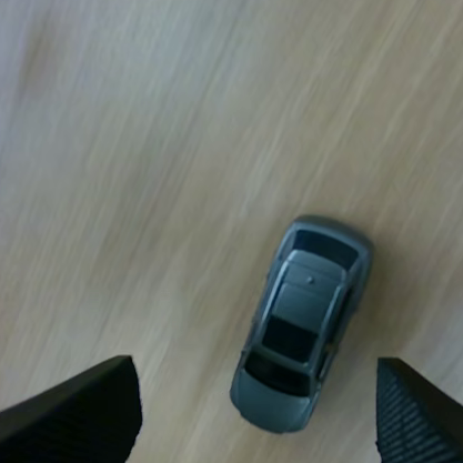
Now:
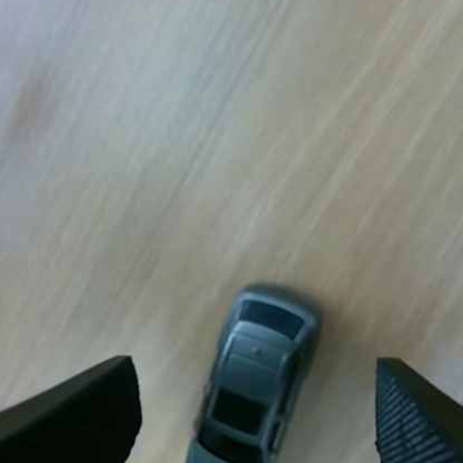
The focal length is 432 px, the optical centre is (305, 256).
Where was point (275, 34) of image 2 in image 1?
out of view
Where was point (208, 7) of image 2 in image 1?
out of view
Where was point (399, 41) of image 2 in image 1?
out of view
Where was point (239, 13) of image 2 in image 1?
out of view
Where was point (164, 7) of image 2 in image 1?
out of view
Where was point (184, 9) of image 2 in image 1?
out of view
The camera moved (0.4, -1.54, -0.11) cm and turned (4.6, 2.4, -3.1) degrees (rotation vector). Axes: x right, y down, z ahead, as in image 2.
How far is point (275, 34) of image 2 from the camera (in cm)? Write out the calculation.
Same point in image 1: out of view, so can't triangulate
Depth by eye ≈ 11.7 cm
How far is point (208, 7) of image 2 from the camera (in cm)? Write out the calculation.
Same point in image 1: out of view, so can't triangulate
Depth by eye ≈ 11.7 cm
